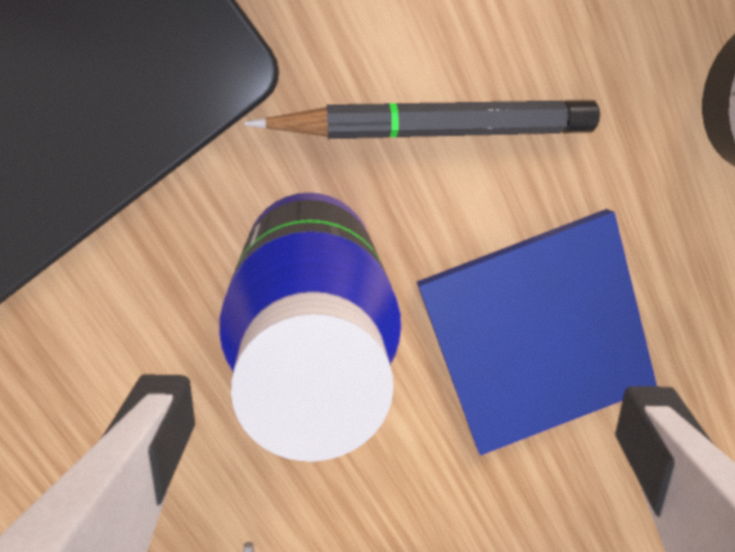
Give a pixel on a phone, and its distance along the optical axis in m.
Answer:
[93, 102], 0.187 m

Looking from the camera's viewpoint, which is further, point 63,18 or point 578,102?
point 578,102

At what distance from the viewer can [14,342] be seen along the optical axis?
214 millimetres

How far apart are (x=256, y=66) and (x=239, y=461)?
139 millimetres

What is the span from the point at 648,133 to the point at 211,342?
0.547 feet

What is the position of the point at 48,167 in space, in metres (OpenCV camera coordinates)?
(-0.096, -0.032, 0.191)

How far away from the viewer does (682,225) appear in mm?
225

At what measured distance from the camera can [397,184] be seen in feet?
0.693

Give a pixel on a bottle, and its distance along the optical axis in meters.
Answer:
[310, 330], 0.115 meters

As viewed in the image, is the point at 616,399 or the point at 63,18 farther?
the point at 616,399

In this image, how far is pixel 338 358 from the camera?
117 mm

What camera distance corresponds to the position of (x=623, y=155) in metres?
0.216

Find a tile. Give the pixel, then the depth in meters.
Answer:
(540, 331), 0.224 meters

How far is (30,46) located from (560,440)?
224 mm

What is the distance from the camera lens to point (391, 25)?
19.7cm

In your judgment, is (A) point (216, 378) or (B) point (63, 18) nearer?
(B) point (63, 18)

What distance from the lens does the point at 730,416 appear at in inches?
9.85

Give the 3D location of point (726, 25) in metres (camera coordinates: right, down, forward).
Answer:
(0.119, -0.083, 0.206)

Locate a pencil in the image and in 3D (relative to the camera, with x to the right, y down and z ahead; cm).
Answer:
(440, 119), at (2.3, -4.9, 19.7)

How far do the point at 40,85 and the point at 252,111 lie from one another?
6.0cm

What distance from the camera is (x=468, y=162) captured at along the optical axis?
0.693ft
